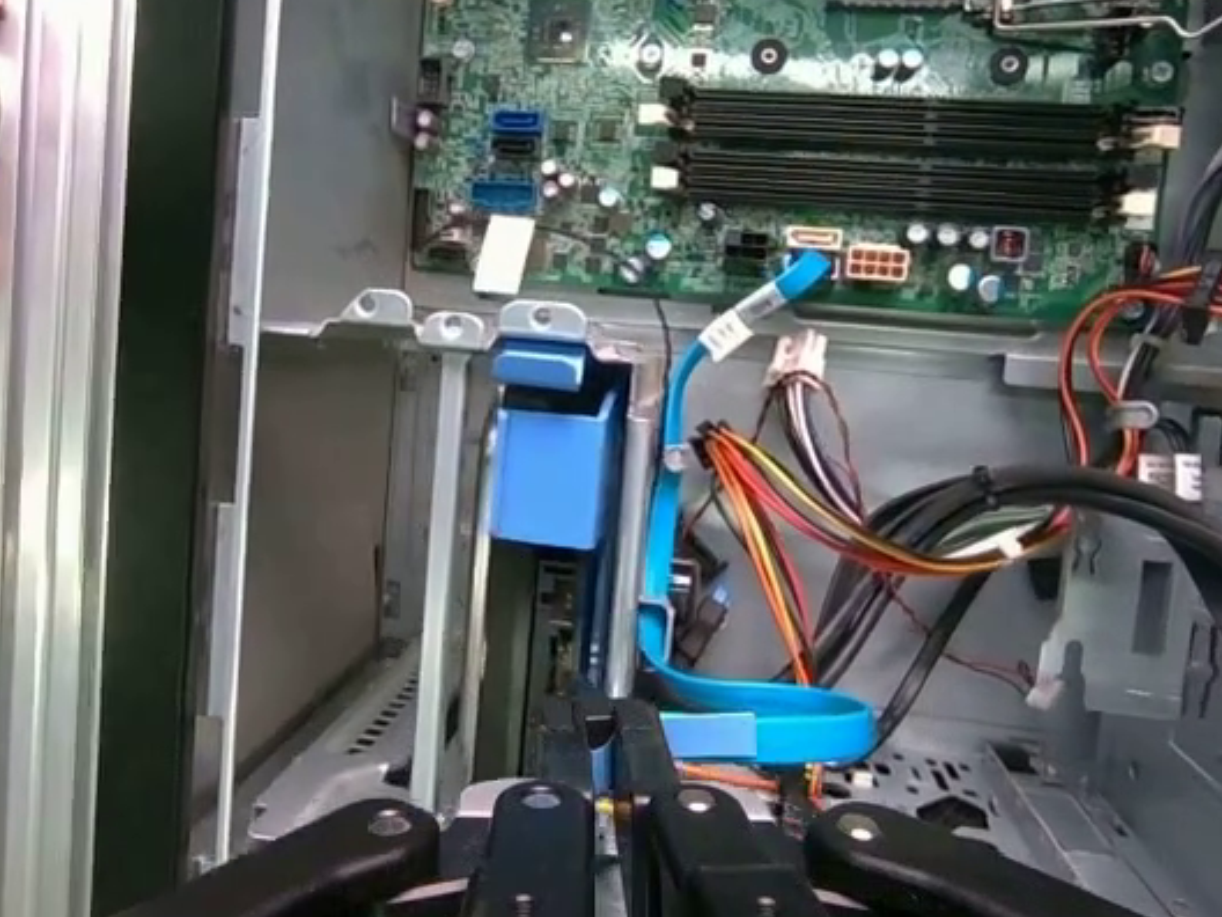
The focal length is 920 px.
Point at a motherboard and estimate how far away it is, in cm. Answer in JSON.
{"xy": [727, 47], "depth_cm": 30.7}
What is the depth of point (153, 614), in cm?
18.1
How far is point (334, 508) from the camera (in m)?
0.293
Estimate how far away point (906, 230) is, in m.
0.296
